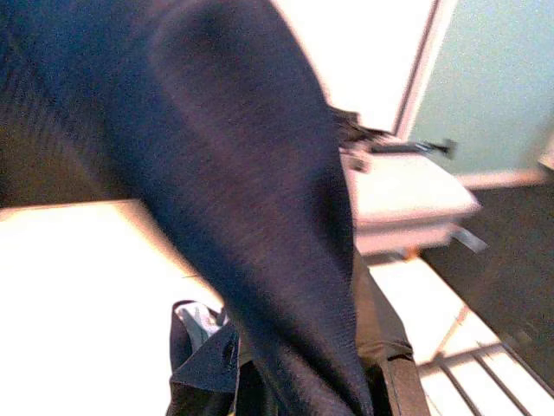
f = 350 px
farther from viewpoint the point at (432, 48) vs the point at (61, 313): point at (432, 48)
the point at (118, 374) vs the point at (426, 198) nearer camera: point at (118, 374)
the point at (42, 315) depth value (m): 0.918
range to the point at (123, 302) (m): 0.968
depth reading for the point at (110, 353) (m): 0.865
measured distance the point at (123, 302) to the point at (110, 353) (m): 0.141
